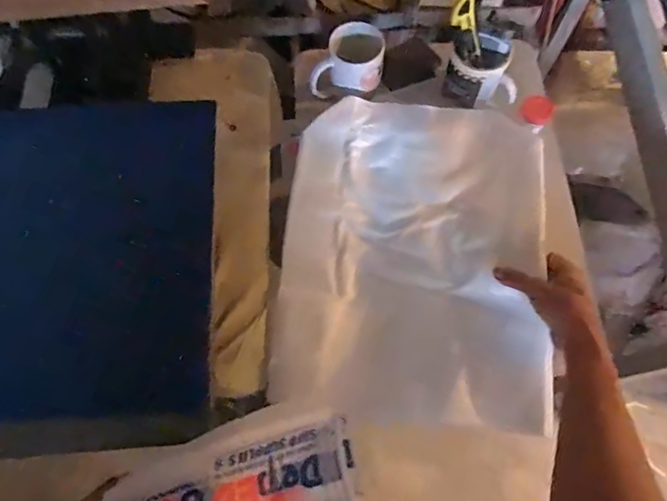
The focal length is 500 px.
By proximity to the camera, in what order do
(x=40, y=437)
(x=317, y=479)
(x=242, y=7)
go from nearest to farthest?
(x=317, y=479) → (x=40, y=437) → (x=242, y=7)

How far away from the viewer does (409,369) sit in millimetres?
604

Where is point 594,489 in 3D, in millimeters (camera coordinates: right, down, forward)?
(209, 191, 397)

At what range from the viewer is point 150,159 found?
0.76 meters

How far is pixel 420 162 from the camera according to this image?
70.0 centimetres

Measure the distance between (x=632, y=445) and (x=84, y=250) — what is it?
2.329 feet

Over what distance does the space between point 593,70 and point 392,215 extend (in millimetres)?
946

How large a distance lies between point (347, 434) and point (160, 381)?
1.040 feet

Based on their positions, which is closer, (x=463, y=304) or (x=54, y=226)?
(x=463, y=304)

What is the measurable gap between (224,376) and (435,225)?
34.0 cm

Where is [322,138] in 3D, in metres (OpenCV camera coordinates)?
(-0.017, -0.163, 0.722)

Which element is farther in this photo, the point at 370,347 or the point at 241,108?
the point at 241,108

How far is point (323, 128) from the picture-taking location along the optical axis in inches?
28.51

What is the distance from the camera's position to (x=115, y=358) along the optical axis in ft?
2.40

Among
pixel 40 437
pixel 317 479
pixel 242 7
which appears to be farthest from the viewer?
pixel 242 7

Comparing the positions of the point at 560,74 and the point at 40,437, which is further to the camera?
the point at 560,74

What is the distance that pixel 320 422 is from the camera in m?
0.56

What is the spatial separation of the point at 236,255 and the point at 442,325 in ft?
0.95

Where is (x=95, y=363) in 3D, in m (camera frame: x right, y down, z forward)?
(-0.349, 0.166, 0.727)

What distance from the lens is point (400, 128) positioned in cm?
71.6

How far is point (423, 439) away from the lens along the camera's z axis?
129.9 centimetres

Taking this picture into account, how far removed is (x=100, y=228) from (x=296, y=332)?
34.4 cm

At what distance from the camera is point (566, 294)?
53.2cm
